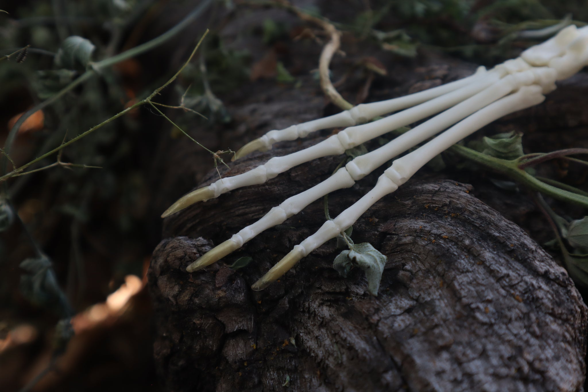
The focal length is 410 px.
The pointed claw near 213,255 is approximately 0.4 centimeters in width.
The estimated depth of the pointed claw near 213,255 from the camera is 13.7 centimeters.
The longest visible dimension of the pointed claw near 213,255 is 1.9 centimeters.
